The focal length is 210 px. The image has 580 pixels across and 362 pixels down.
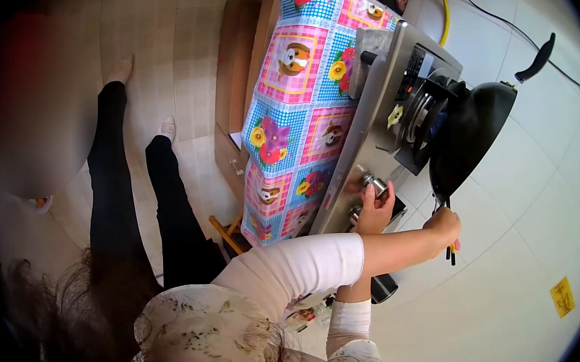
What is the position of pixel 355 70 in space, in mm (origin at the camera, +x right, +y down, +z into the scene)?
(120, -203, 337)

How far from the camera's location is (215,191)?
1.214 meters

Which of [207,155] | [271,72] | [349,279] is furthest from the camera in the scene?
[207,155]

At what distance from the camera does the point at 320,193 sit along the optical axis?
1.963 ft

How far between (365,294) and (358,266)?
203mm

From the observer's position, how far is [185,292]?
0.160 metres

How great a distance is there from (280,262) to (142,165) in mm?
918

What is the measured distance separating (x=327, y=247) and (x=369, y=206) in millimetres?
211

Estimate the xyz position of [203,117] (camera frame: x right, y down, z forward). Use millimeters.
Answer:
(-398, -287, 875)

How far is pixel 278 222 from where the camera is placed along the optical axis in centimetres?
58.3

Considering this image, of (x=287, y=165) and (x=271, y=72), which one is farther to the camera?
(x=287, y=165)

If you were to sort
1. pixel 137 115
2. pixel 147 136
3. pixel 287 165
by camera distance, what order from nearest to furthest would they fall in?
1. pixel 287 165
2. pixel 137 115
3. pixel 147 136

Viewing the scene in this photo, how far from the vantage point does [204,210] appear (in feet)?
4.134

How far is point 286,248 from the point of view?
0.716 ft

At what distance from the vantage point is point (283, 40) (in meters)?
0.295

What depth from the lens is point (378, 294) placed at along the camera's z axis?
0.825 metres

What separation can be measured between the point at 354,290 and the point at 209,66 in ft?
2.928

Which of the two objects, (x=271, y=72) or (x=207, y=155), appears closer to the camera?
(x=271, y=72)

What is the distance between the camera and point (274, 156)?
402 millimetres

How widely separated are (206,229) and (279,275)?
132.7cm

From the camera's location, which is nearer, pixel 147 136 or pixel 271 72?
pixel 271 72

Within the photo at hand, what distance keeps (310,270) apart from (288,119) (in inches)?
9.87

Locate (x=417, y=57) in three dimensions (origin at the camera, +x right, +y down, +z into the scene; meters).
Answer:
(0.197, -0.191, 0.241)
